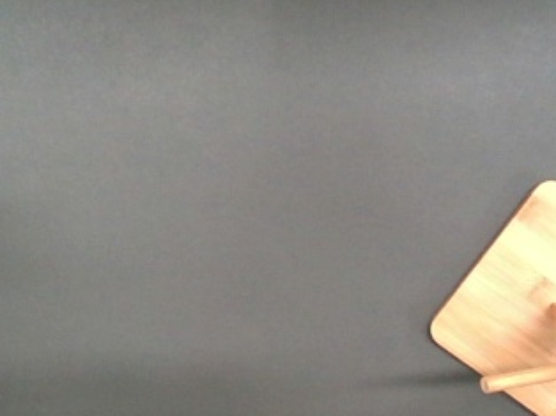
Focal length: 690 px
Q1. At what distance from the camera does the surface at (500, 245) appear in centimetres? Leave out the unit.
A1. 55

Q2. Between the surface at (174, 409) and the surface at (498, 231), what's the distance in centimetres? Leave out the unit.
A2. 32

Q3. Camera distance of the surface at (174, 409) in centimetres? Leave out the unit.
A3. 60

